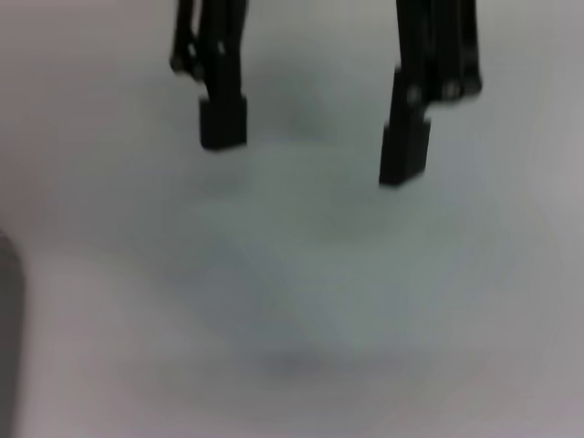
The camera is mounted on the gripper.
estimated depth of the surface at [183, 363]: 23.1 centimetres
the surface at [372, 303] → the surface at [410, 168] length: 7.6 centimetres
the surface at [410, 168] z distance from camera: 17.6 centimetres
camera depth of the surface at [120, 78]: 28.5 centimetres
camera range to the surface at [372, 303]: 23.3 centimetres
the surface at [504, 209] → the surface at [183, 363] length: 15.1 centimetres
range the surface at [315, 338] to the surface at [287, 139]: 9.5 centimetres
